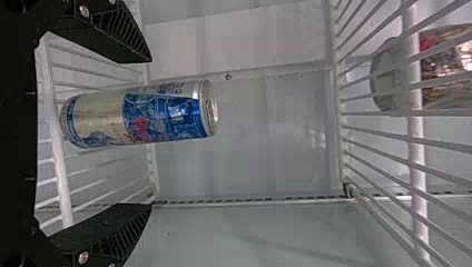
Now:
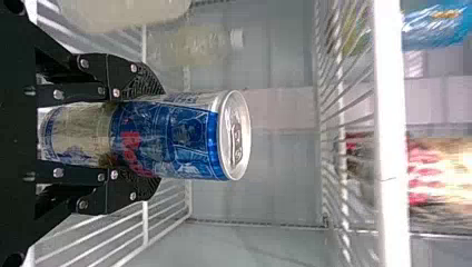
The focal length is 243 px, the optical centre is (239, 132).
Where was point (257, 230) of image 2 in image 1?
[252, 210]
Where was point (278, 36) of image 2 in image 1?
out of view
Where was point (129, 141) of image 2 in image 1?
moved
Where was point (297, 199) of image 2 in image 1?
[303, 163]
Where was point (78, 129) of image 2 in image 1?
moved
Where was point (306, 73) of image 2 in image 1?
out of view
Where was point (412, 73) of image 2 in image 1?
out of view
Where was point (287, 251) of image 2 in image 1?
[305, 239]
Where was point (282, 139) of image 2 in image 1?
[278, 82]
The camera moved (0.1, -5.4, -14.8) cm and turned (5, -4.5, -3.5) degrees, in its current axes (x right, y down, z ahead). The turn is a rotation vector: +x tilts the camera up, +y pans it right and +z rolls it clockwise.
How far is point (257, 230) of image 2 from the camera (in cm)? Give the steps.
In image 1: (252, 210)
Lens distortion: small
Corrected for the turn = (252, 210) rotated by (-5, 4.5, 3.5) degrees = (266, 236)
Parallax in x = 266 - 257 = 9 px, too small to triangulate
Depth by eye ≈ 45.2 cm
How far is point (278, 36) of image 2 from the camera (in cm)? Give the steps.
In image 1: out of view, so can't triangulate
Depth by eye ≈ 50.7 cm
